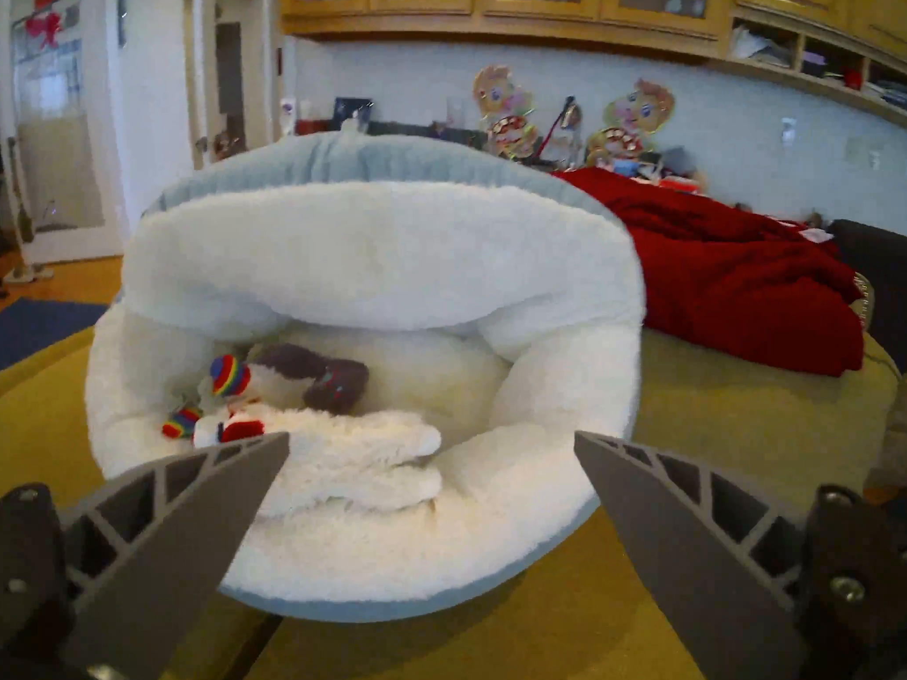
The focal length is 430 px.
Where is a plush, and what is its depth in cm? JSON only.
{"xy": [477, 282], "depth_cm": 35.5}
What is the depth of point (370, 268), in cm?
33.6
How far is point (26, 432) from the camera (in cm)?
46.8
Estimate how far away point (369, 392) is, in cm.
45.8
